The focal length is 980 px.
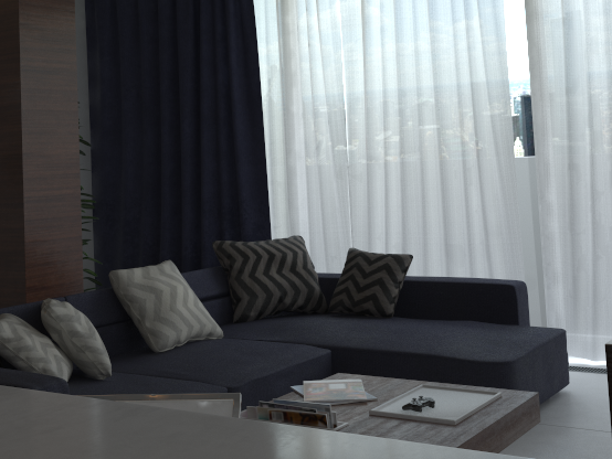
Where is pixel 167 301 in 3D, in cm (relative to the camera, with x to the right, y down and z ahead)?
(-66, 34, 474)

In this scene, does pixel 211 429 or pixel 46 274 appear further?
pixel 46 274

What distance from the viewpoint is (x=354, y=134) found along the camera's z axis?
6291 millimetres

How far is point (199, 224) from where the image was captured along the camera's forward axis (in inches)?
275

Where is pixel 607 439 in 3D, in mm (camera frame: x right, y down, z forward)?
(1211, 833, 4199)

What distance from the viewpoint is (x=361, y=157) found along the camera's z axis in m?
6.32

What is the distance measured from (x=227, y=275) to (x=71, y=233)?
3.30 ft

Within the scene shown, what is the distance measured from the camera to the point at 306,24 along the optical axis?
6435 mm

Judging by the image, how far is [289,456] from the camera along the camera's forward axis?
149 cm

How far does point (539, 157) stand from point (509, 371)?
1.80 meters

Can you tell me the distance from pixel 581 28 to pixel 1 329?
3.52 metres

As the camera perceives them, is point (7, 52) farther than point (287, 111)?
No

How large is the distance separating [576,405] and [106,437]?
3525 mm

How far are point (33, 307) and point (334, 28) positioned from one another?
9.51 feet

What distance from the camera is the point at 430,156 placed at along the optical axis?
6056 millimetres

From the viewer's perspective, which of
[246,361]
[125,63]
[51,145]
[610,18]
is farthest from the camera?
[125,63]

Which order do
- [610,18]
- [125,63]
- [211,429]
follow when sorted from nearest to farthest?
[211,429] < [610,18] < [125,63]

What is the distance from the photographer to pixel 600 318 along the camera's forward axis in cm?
555

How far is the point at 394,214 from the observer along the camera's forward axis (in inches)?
245

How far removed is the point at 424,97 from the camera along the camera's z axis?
19.8ft

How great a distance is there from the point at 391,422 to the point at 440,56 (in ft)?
10.4

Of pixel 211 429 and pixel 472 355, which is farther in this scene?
pixel 472 355

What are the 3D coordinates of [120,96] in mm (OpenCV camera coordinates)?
(-1397, -995, 7261)
